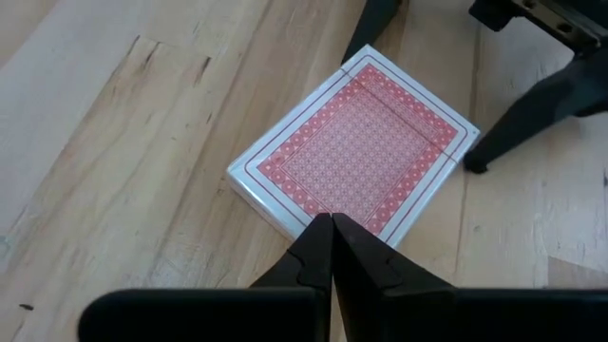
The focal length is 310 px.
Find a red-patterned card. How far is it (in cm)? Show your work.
Pixel: (357, 156)
Endpoints: (290, 112), (420, 211)
Size in pixels = √((420 − 290)² + (211 − 112)²) = 163 px
True size ≈ 6.5 cm
Depth = focal length × true size / size in pixels = 310 × 6.5 / 163 = 12.4 cm
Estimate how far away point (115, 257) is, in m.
0.117
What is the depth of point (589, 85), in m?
0.127
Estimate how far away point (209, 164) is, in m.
0.135
